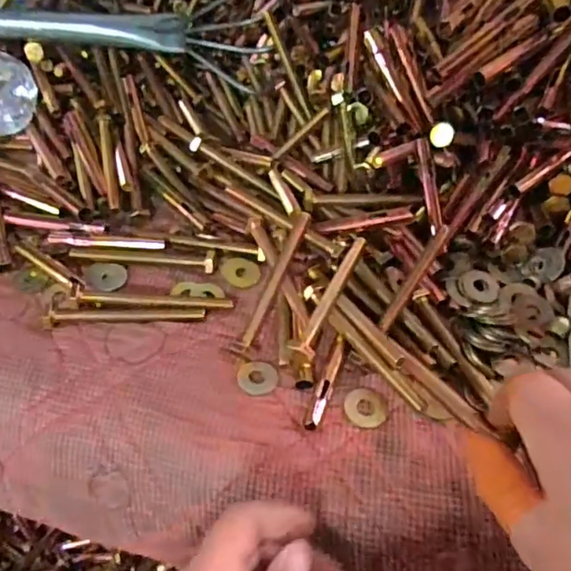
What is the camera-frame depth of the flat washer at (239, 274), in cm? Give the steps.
Edge pixels: (218, 270), (261, 270)
Physical size across the line of sight: about 3.1 cm
Apparent size = 261 - 218 = 43 px
Focal length: about 540 px
Depth = focal length * physical size / apparent size = 540 * 3.1 / 43 = 38.9 cm
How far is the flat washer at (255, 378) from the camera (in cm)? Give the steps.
Edge pixels: (236, 378), (279, 378)
Physical size across the line of sight: about 2.6 cm
Apparent size = 279 - 236 = 43 px
Depth = focal length * physical size / apparent size = 540 * 2.6 / 43 = 32.7 cm
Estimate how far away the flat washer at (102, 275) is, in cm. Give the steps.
Edge pixels: (83, 276), (128, 278)
Physical size across the line of sight: about 3.2 cm
Apparent size = sqrt((128 - 83)^2 + (278 - 276)^2) = 45 px
Depth = focal length * physical size / apparent size = 540 * 3.2 / 45 = 38.4 cm
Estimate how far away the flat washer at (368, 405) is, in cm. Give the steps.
Edge pixels: (343, 408), (387, 408)
Physical size across the line of sight: about 2.6 cm
Apparent size = 387 - 343 = 44 px
Depth = focal length * physical size / apparent size = 540 * 2.6 / 44 = 31.9 cm
